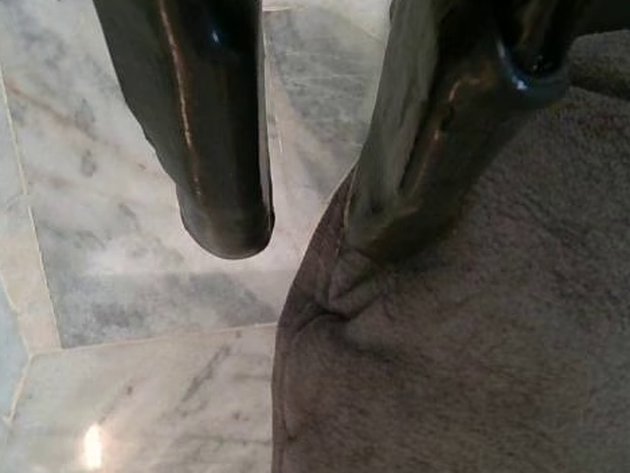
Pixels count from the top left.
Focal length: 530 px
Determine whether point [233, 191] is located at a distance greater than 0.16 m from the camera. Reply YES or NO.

NO.

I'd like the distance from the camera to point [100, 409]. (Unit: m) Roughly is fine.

Approximately 0.68 m.

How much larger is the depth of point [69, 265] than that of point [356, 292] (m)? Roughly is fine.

Approximately 0.56 m.

